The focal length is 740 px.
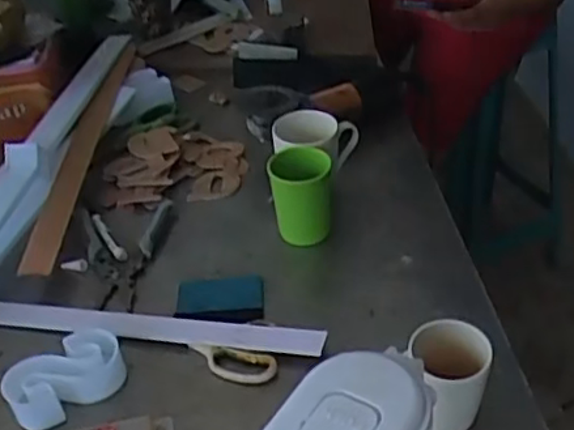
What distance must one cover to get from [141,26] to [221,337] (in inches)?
33.53

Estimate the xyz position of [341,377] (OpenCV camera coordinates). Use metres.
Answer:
(0.039, 0.114, 0.514)

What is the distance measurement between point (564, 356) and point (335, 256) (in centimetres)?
112.2

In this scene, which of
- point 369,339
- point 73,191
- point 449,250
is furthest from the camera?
point 73,191

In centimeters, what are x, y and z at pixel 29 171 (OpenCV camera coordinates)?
(-33.1, -5.5, 98.0)

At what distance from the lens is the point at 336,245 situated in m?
0.894

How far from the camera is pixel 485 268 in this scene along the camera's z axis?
6.160ft

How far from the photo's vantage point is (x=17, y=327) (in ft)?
2.819

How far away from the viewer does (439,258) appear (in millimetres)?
892

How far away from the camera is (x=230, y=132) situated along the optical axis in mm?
1190

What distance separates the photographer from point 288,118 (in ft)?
3.109

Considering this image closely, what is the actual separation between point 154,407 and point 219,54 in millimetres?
838

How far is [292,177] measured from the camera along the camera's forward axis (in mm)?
910

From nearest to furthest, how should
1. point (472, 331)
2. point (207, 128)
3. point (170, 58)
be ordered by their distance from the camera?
point (472, 331) < point (207, 128) < point (170, 58)

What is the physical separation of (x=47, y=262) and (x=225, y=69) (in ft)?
1.983

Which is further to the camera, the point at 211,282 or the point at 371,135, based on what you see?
the point at 371,135

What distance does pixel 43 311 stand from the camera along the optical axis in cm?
86.3

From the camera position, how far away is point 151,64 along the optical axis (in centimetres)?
133.9

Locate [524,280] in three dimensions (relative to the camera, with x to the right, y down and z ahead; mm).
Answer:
(623, 171, 1885)

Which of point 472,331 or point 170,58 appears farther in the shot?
point 170,58

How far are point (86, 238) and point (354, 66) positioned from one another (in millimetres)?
526

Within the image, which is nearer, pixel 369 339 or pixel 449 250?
pixel 369 339

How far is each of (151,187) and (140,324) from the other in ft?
0.886
